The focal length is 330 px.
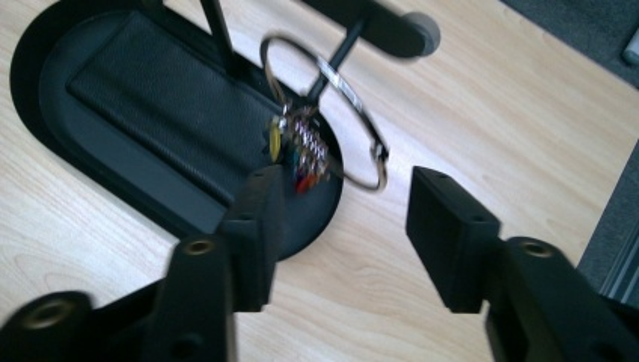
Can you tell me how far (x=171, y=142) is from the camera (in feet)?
0.90

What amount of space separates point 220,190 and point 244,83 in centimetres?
9.7

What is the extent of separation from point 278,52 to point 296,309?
23.7cm

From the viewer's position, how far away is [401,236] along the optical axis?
0.992 feet

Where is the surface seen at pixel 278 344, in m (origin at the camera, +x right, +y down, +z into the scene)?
(-0.035, 0.141, 0.281)

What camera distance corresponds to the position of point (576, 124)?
33.2cm

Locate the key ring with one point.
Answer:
(332, 113)

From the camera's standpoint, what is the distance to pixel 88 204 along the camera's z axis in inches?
11.11

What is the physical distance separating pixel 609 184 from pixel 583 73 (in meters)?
0.12

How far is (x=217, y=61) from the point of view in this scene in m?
0.29

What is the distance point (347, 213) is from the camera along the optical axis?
30.1 cm

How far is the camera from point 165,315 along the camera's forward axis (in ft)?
0.17

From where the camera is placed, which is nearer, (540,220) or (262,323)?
(262,323)

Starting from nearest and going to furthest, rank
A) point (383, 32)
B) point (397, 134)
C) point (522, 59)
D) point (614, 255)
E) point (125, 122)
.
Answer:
point (383, 32) < point (125, 122) < point (397, 134) < point (522, 59) < point (614, 255)

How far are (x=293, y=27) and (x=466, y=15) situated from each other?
18.0 cm

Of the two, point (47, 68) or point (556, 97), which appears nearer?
point (47, 68)

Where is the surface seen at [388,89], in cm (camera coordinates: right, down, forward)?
(6.8, -8.9, 32.0)

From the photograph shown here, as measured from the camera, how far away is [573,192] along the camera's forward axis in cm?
32.3
